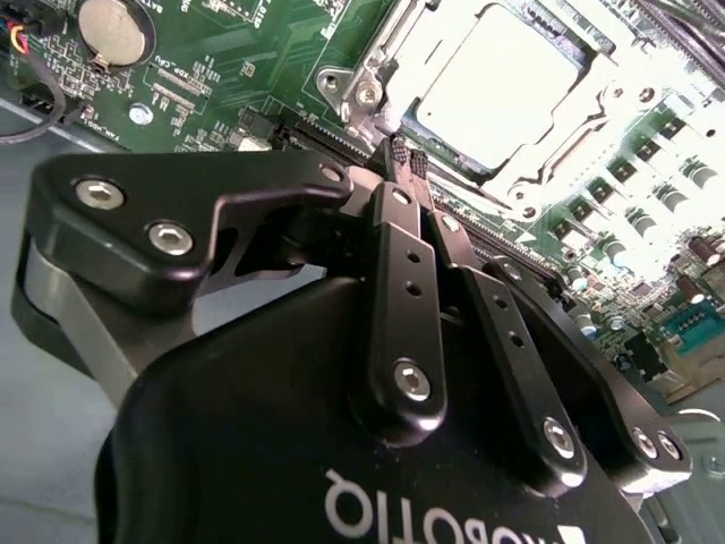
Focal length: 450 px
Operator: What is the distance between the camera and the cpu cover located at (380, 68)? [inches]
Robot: 5.7 in
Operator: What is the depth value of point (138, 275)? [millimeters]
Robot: 70 mm
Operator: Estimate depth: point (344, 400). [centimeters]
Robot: 7.1 cm
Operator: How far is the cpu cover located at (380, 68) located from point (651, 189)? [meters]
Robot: 0.118 m
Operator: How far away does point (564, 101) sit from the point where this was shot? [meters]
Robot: 0.150 m
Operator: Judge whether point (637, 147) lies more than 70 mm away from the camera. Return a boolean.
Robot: true
